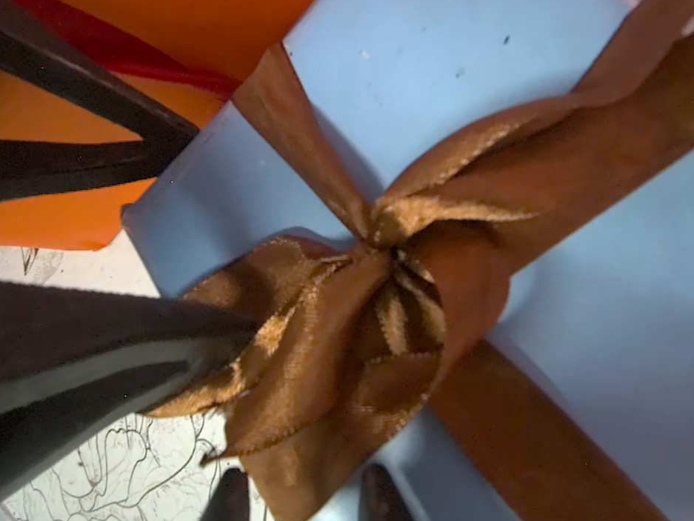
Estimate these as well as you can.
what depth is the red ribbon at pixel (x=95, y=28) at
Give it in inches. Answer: 5.8 in
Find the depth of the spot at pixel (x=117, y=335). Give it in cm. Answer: 8.7 cm
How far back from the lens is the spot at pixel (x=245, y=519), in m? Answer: 0.089 m
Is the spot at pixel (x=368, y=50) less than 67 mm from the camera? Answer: No
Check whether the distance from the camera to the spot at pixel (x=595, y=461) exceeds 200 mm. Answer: No
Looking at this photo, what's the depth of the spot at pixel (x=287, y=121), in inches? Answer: 4.8 in
